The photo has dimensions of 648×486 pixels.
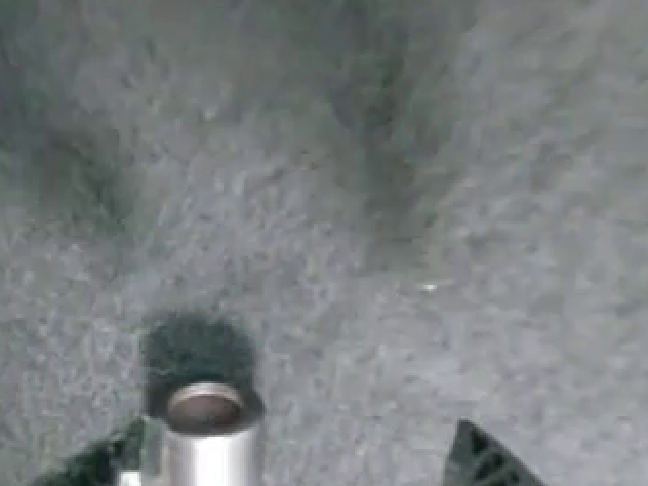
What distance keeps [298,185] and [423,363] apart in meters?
0.037

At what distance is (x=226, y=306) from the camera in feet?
0.472

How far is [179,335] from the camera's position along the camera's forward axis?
0.145 m

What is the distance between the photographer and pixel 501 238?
0.142 meters

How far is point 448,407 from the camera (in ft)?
0.502

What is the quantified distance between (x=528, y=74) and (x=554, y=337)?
4.2cm

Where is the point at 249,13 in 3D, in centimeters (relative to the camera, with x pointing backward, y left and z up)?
(-12.8, 1.0, 3.1)

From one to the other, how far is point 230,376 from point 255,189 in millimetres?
32

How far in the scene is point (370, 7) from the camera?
0.128 m

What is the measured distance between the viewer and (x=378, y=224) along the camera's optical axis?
0.140 meters

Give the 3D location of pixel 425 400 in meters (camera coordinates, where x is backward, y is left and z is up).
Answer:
(-0.153, -0.017, -0.026)

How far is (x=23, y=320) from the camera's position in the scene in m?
0.143

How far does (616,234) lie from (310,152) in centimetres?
4.7

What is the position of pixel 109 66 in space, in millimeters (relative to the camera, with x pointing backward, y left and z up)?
(-129, 30, 24)

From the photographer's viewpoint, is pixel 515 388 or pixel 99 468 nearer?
pixel 99 468

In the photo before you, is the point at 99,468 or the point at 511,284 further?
the point at 511,284

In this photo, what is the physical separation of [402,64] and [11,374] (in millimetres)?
78

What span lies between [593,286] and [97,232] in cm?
7.6

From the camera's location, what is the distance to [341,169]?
0.448ft

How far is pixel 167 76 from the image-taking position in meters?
0.130
